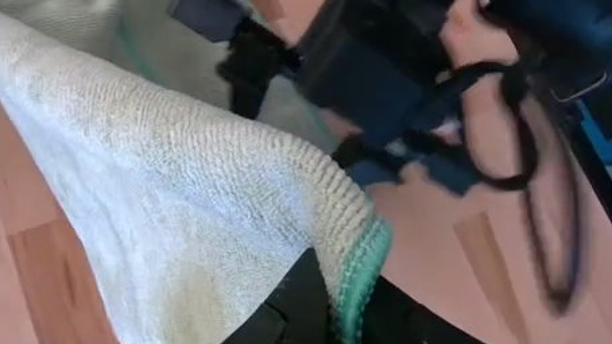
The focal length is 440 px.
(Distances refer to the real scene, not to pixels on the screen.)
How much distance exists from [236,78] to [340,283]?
0.544 feet

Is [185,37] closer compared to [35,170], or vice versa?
[35,170]

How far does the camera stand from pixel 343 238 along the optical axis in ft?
0.301

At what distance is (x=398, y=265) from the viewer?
0.299 metres

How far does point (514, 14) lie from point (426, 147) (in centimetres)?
7.8

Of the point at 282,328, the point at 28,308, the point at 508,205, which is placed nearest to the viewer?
the point at 282,328

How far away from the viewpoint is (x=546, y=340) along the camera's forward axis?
30.9 centimetres

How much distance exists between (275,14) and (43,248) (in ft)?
0.746

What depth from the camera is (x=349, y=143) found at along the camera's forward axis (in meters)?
0.257

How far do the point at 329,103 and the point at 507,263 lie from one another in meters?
0.214

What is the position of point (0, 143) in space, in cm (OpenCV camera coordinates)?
(-18.7, -1.7, 26.0)

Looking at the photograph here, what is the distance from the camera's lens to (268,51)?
22.1 cm

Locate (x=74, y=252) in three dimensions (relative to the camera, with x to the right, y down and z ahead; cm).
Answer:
(-13.8, 4.8, 25.2)

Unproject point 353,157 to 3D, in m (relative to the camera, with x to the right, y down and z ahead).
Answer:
(0.027, -0.008, 0.251)

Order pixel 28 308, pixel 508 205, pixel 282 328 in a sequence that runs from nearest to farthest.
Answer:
pixel 282 328
pixel 28 308
pixel 508 205

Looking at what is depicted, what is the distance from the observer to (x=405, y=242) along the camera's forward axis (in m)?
0.305

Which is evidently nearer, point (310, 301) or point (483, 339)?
point (310, 301)

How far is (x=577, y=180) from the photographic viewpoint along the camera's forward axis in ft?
1.173

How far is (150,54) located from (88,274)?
0.148 meters

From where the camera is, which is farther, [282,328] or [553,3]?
[553,3]

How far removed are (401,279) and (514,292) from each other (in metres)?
0.089

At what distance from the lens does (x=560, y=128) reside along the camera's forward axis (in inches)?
14.54

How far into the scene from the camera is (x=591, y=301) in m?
0.328
